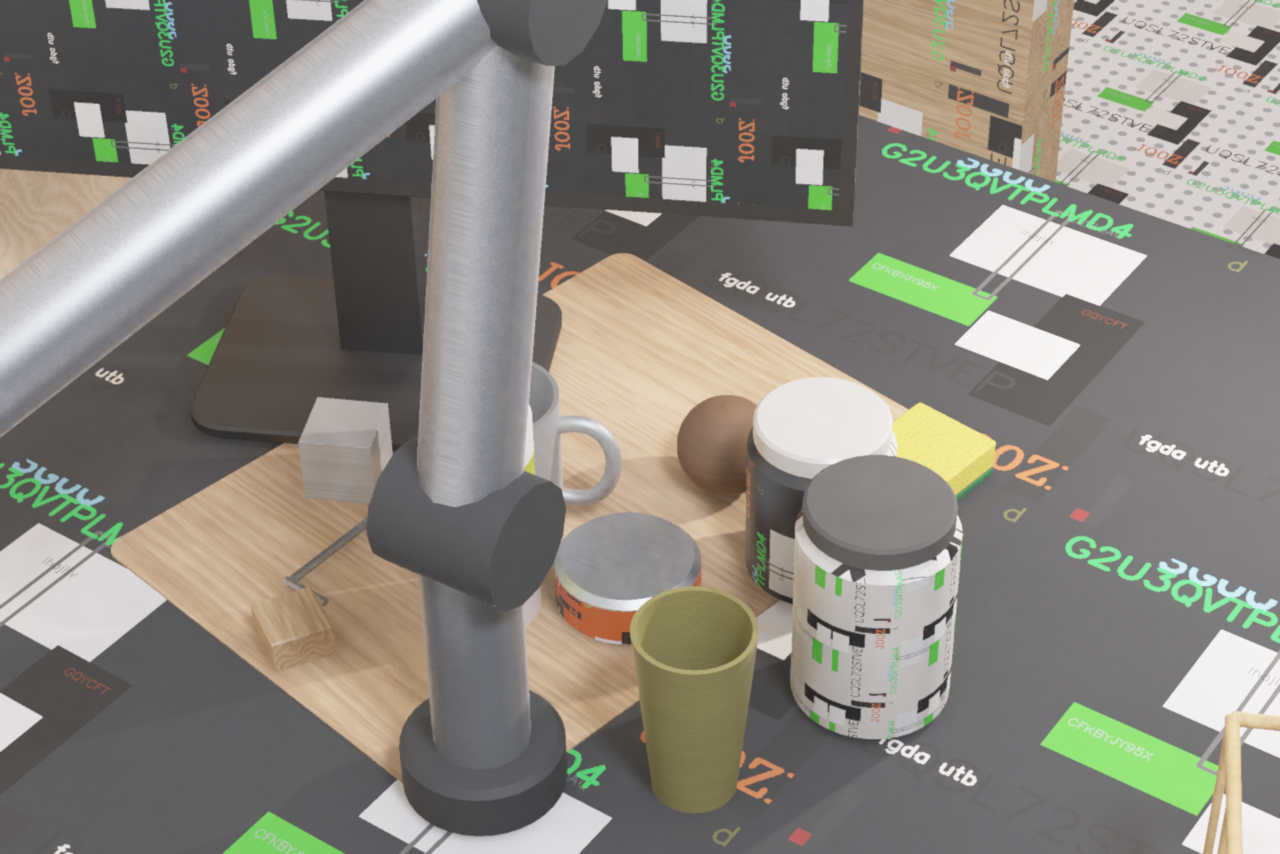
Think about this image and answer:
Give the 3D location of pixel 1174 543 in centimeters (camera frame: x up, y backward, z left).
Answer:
(-7.0, -154.5, -31.9)

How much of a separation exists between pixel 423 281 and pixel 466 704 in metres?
0.42

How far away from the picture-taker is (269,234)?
1815mm

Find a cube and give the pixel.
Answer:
[344, 449]

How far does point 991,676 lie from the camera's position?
1459 millimetres

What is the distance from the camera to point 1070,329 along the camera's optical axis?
171.5 cm

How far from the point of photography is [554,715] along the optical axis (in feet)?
4.55

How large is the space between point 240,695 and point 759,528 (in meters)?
0.31

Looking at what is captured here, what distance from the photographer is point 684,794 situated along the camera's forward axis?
1370mm

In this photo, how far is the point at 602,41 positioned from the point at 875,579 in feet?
1.23

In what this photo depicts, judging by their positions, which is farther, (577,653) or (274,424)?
(274,424)

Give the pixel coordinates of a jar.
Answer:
[875,596]

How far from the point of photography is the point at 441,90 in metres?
1.13

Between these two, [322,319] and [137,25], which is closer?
[137,25]

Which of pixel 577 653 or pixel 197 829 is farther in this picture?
pixel 577 653

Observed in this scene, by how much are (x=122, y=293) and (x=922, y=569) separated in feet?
1.53

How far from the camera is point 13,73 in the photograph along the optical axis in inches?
62.19

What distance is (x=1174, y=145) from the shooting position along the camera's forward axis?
10.978 feet

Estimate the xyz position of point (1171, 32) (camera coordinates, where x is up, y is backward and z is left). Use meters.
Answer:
(0.545, -3.572, -0.734)
